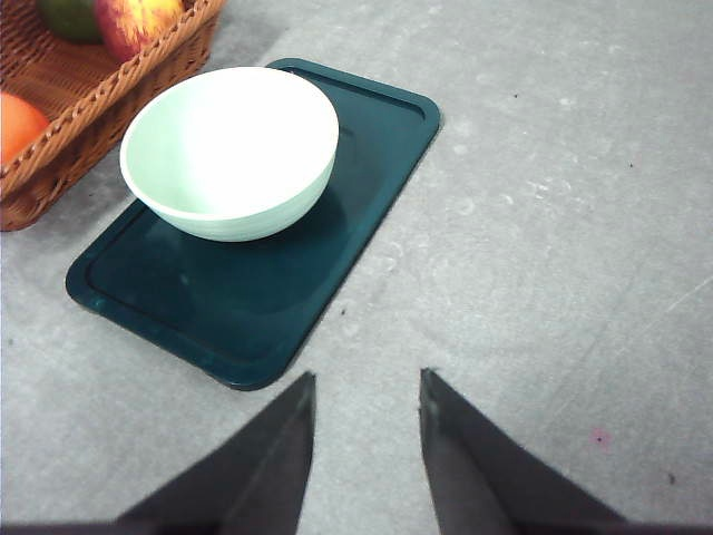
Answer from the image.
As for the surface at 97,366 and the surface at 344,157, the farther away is the surface at 344,157.
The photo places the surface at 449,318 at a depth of 309 mm.
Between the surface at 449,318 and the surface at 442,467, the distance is 214 mm.
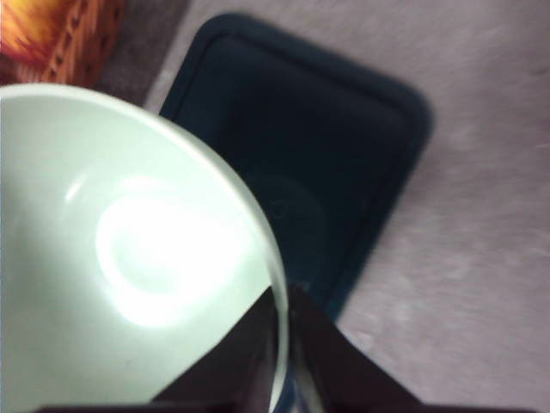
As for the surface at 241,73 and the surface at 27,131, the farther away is the surface at 241,73.
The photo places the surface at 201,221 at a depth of 151 mm.
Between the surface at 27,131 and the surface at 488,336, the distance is 247 mm.
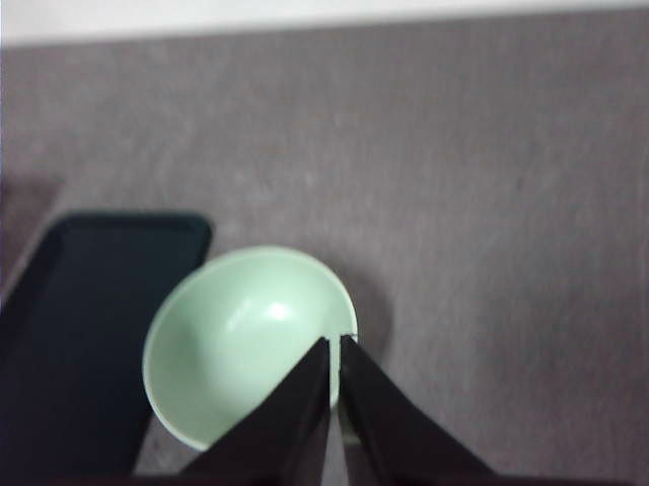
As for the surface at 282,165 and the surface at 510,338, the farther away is the surface at 282,165.
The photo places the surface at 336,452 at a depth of 298 mm.
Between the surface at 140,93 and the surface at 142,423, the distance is 394 mm.
